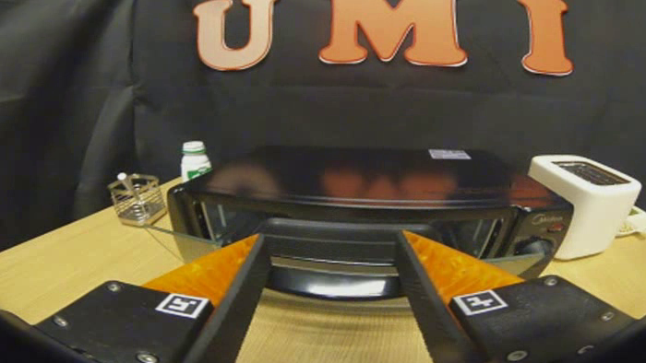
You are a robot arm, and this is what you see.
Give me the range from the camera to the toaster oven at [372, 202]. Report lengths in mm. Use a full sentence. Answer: The range from the camera to the toaster oven at [372, 202] is 249 mm.
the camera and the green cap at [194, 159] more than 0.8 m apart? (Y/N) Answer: N.
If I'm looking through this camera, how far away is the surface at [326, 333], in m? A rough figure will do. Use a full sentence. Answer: The surface at [326, 333] has a depth from the camera of 0.30 m.
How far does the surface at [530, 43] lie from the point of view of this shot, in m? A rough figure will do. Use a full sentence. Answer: Relative to the camera, the surface at [530, 43] sits at a depth of 0.57 m.
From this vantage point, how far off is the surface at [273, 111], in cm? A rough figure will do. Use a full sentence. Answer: The distance between the lens and the surface at [273, 111] is 87 cm.
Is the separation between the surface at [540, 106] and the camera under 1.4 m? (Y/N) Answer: Y.
